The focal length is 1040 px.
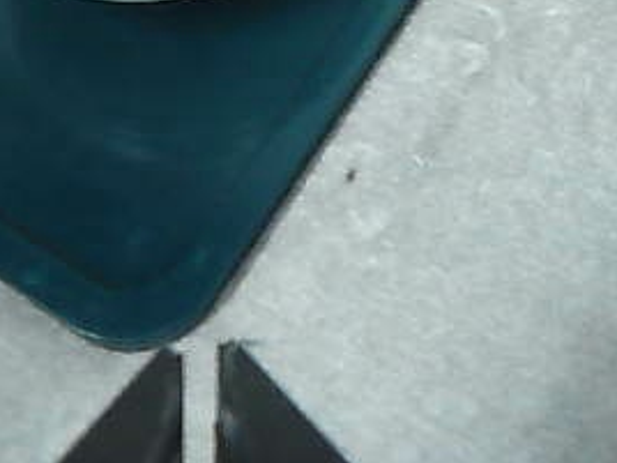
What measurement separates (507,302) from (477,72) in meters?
0.062

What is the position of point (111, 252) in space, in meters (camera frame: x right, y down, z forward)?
(-0.050, 0.005, 0.263)

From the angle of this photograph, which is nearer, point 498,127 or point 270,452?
point 270,452

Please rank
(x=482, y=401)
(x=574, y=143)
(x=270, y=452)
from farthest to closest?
(x=574, y=143)
(x=482, y=401)
(x=270, y=452)

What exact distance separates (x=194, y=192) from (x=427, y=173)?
0.060 m

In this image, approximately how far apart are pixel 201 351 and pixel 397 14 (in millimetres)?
103

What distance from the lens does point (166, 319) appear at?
25.3cm

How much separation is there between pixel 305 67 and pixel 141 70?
4.5 cm

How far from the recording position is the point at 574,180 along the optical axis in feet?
0.877

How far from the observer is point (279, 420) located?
10.6 centimetres

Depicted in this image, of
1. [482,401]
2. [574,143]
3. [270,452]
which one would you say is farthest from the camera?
[574,143]

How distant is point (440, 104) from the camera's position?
0.907 ft

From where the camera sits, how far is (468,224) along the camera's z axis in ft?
0.870

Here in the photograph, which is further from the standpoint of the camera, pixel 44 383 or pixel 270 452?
pixel 44 383

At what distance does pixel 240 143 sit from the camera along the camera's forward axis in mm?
272

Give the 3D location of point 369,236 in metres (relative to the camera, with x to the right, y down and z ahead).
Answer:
(0.015, 0.001, 0.265)

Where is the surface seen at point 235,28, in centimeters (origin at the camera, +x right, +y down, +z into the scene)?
(-2.0, -5.6, 28.5)

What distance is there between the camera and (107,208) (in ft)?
0.880

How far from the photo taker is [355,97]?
10.97 inches

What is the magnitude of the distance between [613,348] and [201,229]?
10.1 cm

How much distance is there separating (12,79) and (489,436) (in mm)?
156

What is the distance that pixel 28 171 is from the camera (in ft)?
0.896

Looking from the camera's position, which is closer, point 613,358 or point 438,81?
point 613,358
